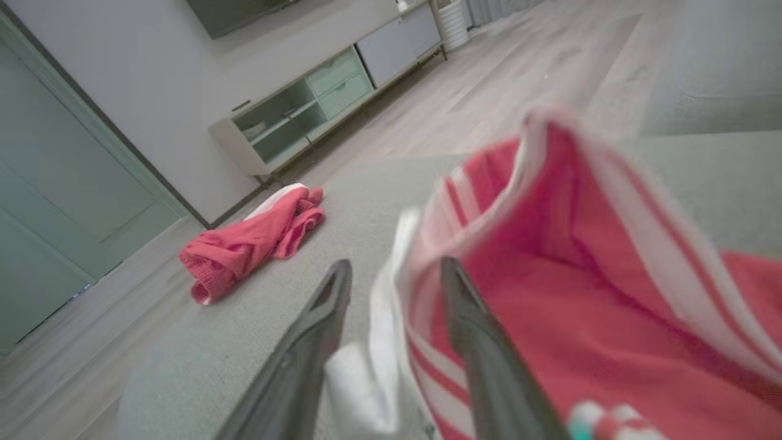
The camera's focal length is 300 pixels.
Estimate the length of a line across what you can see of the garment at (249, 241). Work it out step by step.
Real size ≈ 19.2 cm
Edge pixels: (193, 275), (321, 200)
Size in pixels = sqrt((321 - 193)^2 + (275 - 200)^2) = 148 px
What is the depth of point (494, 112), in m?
1.343
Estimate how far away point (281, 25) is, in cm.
197.7
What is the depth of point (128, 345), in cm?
128.3
